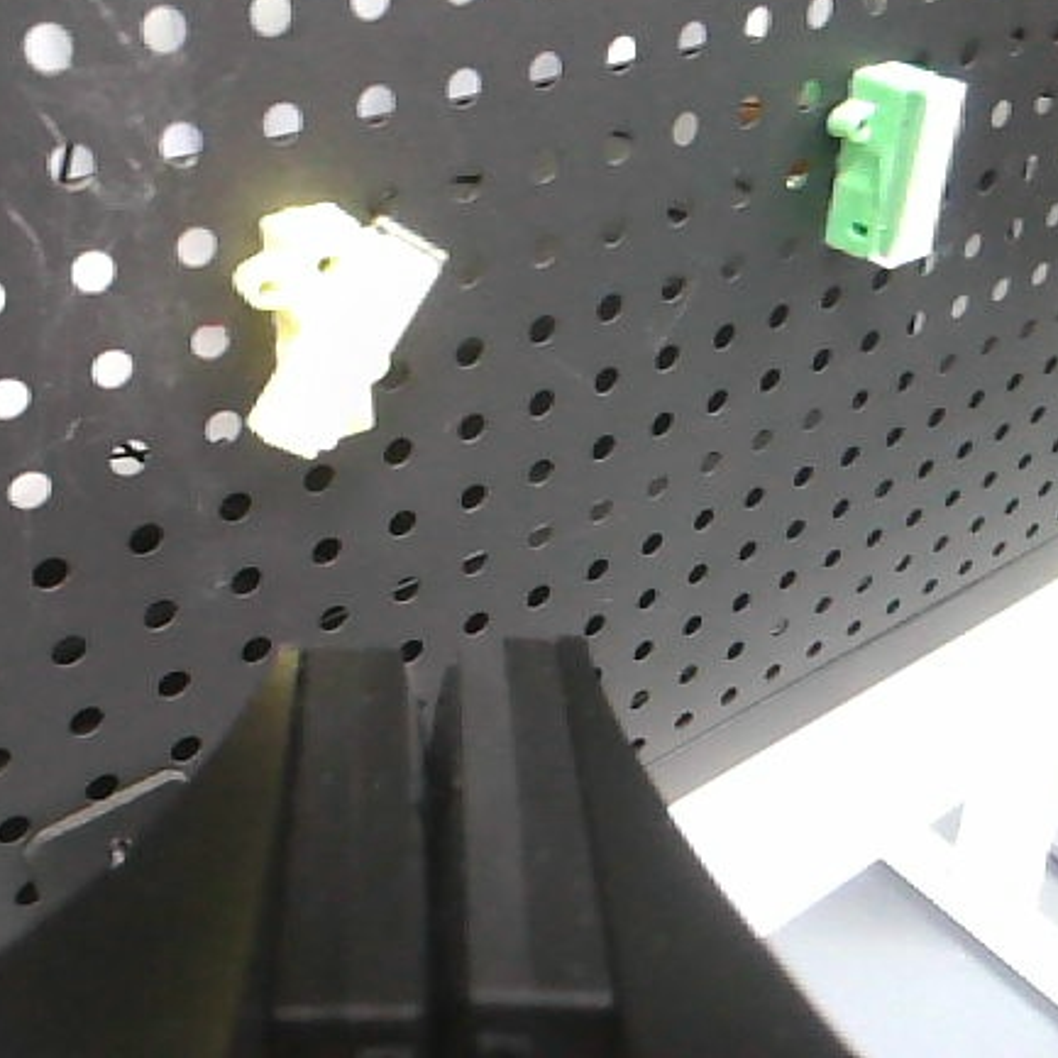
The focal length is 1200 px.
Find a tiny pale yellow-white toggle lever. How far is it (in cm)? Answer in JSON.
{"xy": [331, 326], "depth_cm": 18.6}
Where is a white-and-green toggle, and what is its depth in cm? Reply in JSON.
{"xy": [890, 162], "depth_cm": 23.7}
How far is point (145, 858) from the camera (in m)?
0.076
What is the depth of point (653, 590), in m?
0.282
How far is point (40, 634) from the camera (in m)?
0.197
